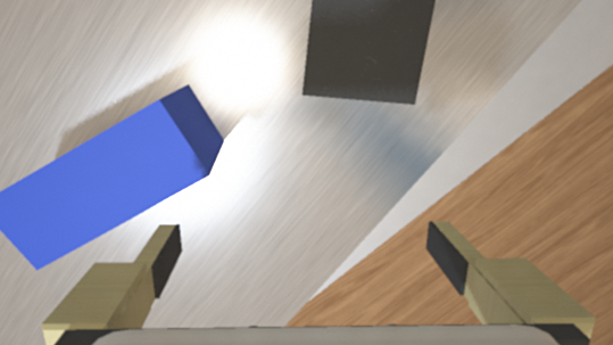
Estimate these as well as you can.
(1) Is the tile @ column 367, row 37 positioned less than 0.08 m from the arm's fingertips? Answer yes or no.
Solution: No
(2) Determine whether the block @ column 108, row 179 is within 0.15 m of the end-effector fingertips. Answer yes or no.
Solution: Yes
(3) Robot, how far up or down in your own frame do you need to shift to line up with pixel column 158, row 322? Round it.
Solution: Roughly 0.14 m down.
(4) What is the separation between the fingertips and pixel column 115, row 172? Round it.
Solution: 0.11 m from the fingertips.
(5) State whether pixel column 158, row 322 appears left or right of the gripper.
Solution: It's left for pixel column 158, row 322.
